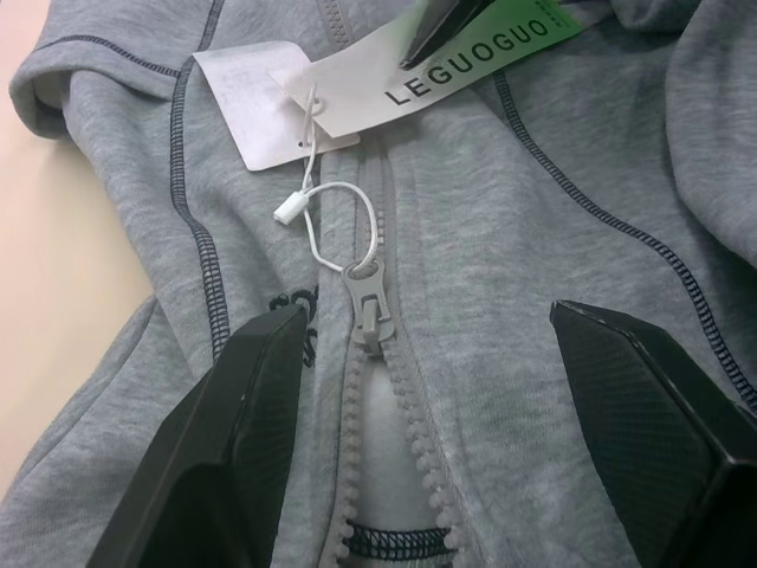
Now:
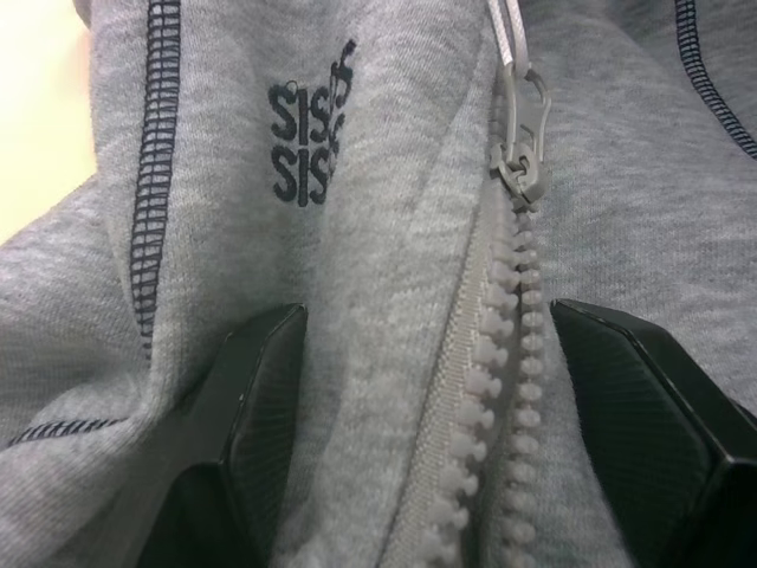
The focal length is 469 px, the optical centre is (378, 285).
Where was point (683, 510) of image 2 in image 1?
on the gripper
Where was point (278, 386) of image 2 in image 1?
on the gripper
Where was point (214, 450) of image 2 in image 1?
on the gripper
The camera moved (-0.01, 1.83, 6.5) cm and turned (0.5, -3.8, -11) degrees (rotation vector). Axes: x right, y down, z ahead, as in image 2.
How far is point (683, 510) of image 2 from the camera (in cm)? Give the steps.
In image 1: it moves with the camera, so can't triangulate
Depth by eye ≈ 6.0 cm
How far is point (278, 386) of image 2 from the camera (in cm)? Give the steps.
In image 1: it moves with the camera, so can't triangulate
Depth by eye ≈ 7.7 cm
